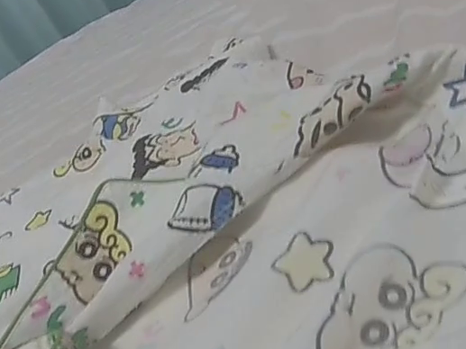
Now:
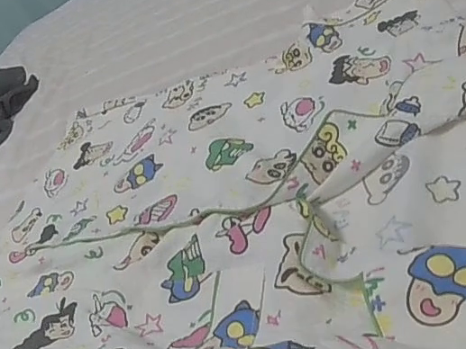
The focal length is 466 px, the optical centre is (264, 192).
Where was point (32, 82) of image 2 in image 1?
out of view
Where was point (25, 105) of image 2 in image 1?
out of view
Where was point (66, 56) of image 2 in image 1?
out of view
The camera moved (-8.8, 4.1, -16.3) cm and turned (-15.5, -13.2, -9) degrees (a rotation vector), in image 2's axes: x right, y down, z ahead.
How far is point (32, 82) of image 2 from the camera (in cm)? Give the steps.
Same point in image 1: out of view, so can't triangulate
Depth by eye ≈ 95.6 cm
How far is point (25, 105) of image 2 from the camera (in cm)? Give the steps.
Same point in image 1: out of view, so can't triangulate
Depth by eye ≈ 90.9 cm
